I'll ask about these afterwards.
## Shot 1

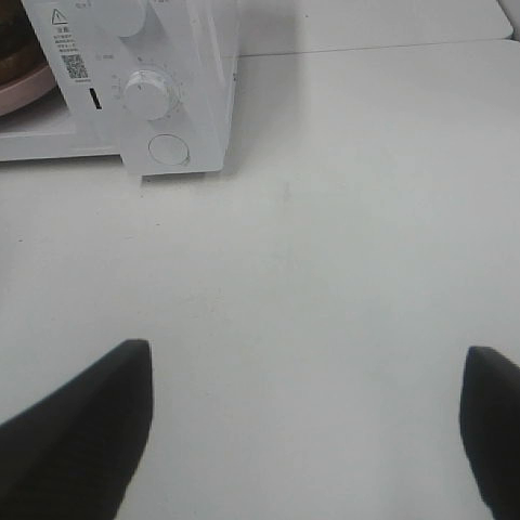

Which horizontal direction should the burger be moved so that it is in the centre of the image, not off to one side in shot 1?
right
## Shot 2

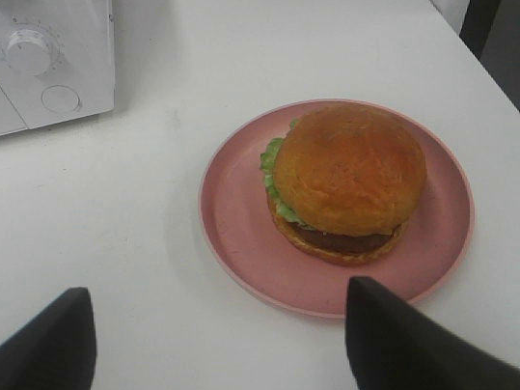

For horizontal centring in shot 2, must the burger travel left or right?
left
